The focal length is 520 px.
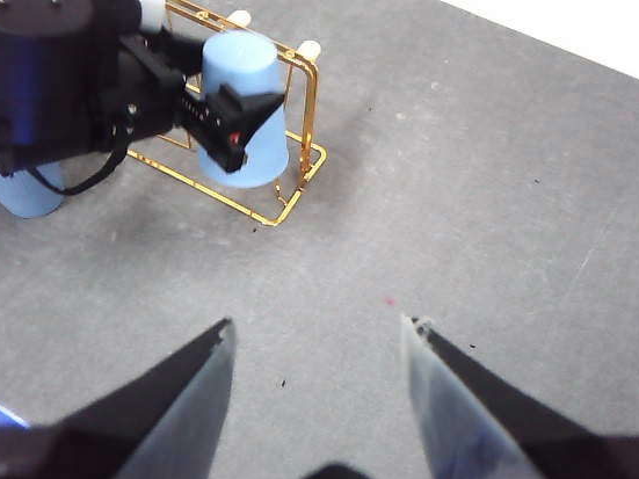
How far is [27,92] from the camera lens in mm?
262

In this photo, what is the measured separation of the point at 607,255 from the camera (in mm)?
576

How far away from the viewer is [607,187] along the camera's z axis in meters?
0.63

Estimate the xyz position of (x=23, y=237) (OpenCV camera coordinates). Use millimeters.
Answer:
(-281, -2, 505)

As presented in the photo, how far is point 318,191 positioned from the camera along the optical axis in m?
0.58

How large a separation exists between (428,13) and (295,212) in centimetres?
42.3

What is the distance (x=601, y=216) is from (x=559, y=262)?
0.10 m

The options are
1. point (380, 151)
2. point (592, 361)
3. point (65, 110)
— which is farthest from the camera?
point (380, 151)

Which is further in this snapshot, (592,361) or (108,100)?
(592,361)

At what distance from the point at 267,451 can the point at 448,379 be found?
0.37m

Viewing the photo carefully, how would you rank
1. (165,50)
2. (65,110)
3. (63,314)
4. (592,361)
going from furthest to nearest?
1. (592,361)
2. (63,314)
3. (165,50)
4. (65,110)

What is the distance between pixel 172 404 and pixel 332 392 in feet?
1.29

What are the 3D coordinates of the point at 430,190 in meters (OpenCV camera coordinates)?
(0.128, -0.056, 0.598)

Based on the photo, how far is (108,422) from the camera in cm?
8.0

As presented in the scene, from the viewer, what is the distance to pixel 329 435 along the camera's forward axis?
44.4 cm

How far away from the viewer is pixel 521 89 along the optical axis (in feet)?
2.32

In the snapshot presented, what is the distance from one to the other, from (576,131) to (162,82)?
564 mm

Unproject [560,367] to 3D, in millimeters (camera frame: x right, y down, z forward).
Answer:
(231, 122, 500)

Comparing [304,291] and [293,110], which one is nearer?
[304,291]

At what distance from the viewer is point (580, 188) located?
0.62 metres

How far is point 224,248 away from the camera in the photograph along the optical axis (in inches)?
20.70

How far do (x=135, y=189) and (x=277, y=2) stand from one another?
37.1 cm
